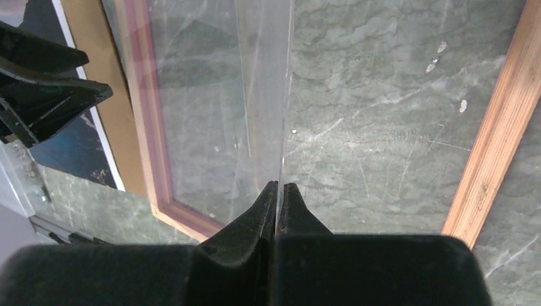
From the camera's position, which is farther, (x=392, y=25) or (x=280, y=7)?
(x=280, y=7)

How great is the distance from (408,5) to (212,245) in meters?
0.185

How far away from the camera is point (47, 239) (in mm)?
786

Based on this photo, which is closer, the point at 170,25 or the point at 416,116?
the point at 416,116

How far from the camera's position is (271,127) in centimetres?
29.1

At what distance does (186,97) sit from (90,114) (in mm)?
187

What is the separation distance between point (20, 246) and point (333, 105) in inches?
34.10

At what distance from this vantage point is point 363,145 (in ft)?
0.810

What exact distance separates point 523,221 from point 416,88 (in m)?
0.112

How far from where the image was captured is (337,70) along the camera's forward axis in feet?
0.768

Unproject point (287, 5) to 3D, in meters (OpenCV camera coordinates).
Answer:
(0.013, -0.106, 0.236)

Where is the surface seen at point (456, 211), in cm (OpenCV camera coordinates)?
(13.2, 4.1, 22.5)

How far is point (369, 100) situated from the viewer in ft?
0.754

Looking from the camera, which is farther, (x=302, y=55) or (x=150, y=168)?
(x=150, y=168)

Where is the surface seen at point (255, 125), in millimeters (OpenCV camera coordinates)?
(-13, -24, 300)

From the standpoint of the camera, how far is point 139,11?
320 mm

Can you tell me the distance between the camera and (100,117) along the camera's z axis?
438 mm

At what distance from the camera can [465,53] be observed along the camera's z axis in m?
0.185

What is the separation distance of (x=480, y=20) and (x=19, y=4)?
1.696 feet

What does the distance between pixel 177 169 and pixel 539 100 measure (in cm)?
34.6

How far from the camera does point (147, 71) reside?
349mm

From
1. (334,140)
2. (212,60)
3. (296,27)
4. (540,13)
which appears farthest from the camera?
(212,60)

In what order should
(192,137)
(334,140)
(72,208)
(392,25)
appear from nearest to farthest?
(392,25) → (334,140) → (192,137) → (72,208)
